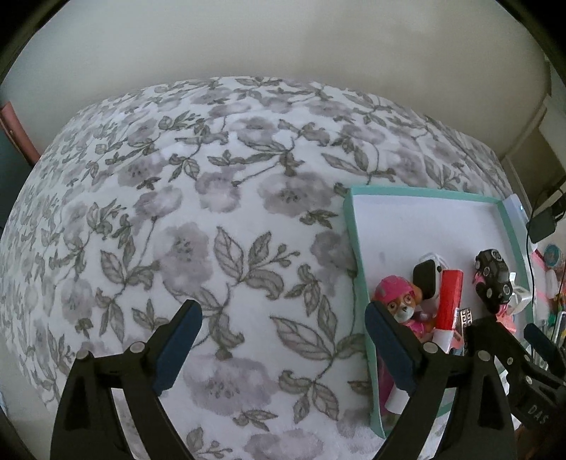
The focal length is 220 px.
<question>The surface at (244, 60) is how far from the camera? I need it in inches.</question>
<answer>13.1 in</answer>
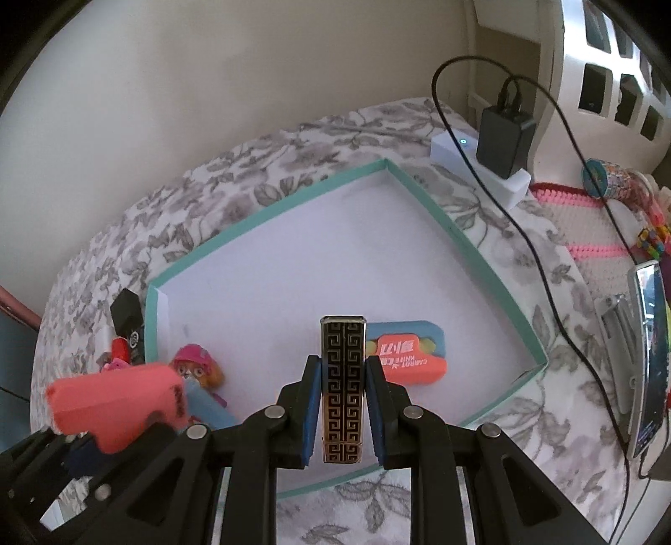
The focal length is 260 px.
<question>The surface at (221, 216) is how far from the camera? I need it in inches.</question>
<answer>11.0 in</answer>
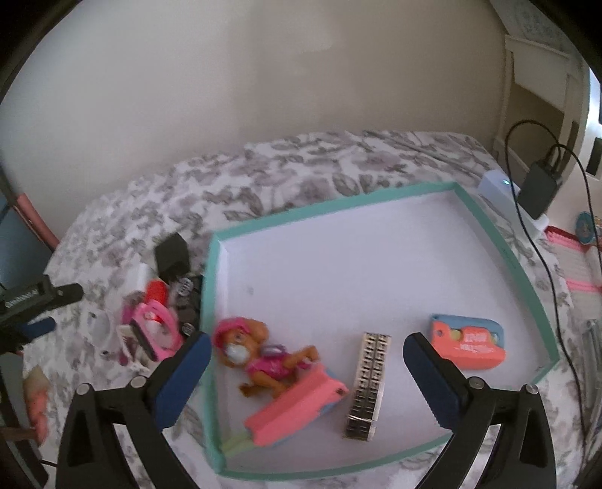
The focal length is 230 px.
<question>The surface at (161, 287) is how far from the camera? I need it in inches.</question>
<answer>9.0 in</answer>
